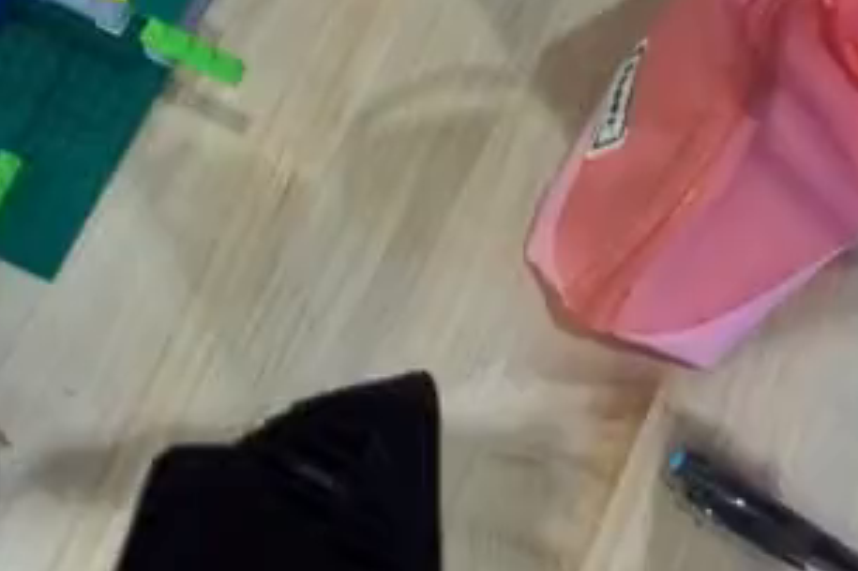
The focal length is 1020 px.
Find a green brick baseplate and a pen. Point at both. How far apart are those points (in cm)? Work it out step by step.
Green brick baseplate: pixel (173, 46), depth ≈ 30.6 cm
Pen: pixel (730, 502), depth ≈ 33.8 cm
Gap in the image plane ≈ 22.5 cm
Depth gap = 33.8 - 30.6 = 3.2 cm
Distance = √(gap in the image plane² + depth gap²) = √(22.5² + 3.2²) = 22.7 cm
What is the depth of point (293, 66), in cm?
36.6
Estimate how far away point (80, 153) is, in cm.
35.1
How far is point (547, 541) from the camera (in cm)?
34.1
